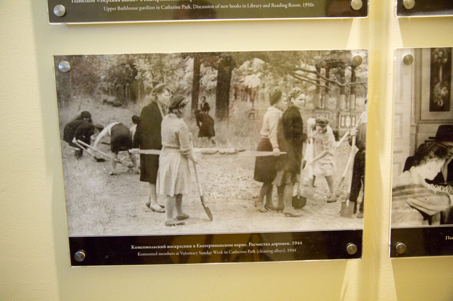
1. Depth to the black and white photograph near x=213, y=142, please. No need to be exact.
It's roughly 47 cm from the lens.
